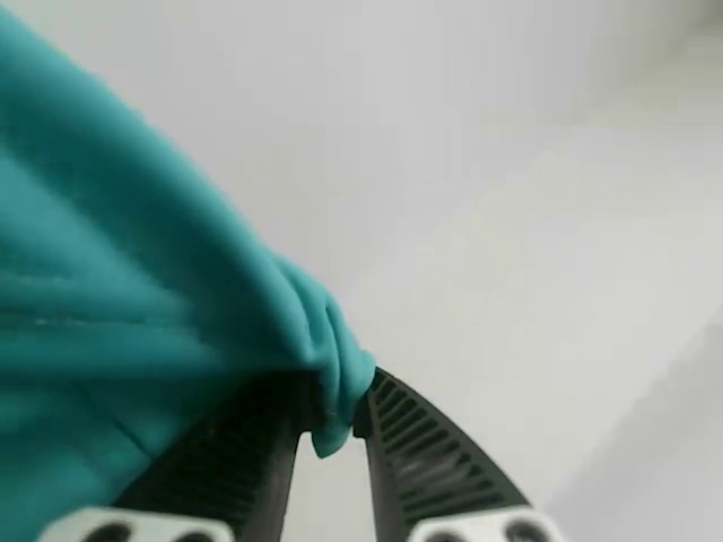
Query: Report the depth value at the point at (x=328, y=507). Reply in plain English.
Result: From the viewpoint of this photo, the point at (x=328, y=507) is 22.9 inches away.
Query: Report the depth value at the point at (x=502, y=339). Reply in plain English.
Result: From the viewpoint of this photo, the point at (x=502, y=339) is 24.4 inches away.
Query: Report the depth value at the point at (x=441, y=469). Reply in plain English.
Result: From the viewpoint of this photo, the point at (x=441, y=469) is 3.5 inches away.
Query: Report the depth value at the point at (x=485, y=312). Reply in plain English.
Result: From the viewpoint of this photo, the point at (x=485, y=312) is 25.6 inches away.
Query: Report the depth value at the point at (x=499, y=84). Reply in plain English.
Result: From the viewpoint of this photo, the point at (x=499, y=84) is 27.2 inches away.
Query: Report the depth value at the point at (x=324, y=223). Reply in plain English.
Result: From the viewpoint of this photo, the point at (x=324, y=223) is 25.2 inches away.
